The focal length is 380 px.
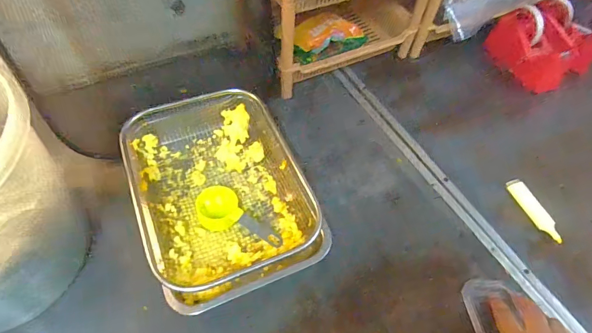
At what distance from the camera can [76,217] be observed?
0.48m

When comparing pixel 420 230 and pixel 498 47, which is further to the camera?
pixel 498 47

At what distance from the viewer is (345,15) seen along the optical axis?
797 millimetres

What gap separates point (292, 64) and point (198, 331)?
0.42 meters

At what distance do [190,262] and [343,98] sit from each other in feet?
1.26

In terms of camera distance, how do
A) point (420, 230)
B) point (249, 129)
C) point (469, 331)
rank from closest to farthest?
point (469, 331) < point (420, 230) < point (249, 129)

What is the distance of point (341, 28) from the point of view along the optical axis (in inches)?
26.68

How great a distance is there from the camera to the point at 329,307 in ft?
1.55

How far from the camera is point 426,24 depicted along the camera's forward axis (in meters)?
0.72

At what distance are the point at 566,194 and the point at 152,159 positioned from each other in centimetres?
61.8

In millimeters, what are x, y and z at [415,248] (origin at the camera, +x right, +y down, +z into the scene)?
(162, 111, 518)

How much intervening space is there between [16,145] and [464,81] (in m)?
0.72

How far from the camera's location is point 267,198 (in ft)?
1.82

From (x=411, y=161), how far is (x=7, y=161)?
0.51 metres

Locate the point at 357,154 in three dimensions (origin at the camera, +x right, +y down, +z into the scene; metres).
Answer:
(0.100, -0.020, 0.618)

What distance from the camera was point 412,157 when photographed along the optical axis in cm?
61.1

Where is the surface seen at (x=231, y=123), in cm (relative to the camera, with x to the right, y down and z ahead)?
(-10.4, -7.0, 62.0)

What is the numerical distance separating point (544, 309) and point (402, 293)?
17.9 centimetres

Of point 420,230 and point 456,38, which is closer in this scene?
point 420,230

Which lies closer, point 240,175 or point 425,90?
point 240,175

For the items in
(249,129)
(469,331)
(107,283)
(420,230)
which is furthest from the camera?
(249,129)

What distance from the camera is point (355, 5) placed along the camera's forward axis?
0.79 metres

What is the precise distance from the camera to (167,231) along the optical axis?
19.82 inches
